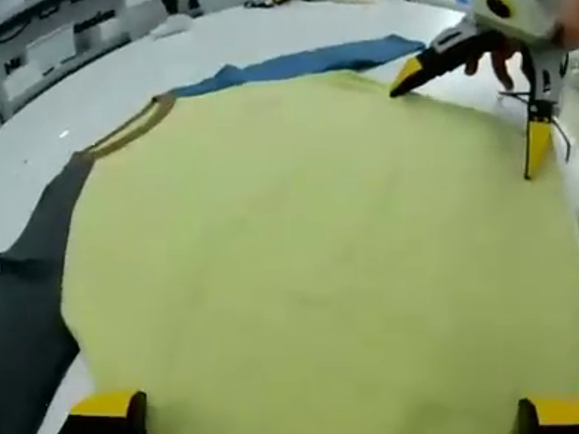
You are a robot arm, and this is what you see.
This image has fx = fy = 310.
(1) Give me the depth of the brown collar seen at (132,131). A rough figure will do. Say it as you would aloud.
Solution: Two hundred ninety-three millimetres.
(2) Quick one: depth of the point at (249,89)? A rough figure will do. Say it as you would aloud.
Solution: Three hundred twenty-eight millimetres.
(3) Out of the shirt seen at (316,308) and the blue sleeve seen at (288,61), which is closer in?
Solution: The shirt.
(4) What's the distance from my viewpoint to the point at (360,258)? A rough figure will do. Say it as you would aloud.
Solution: One hundred fifty-seven millimetres.
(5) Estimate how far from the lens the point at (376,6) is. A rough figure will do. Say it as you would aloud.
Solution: One thousand five millimetres.
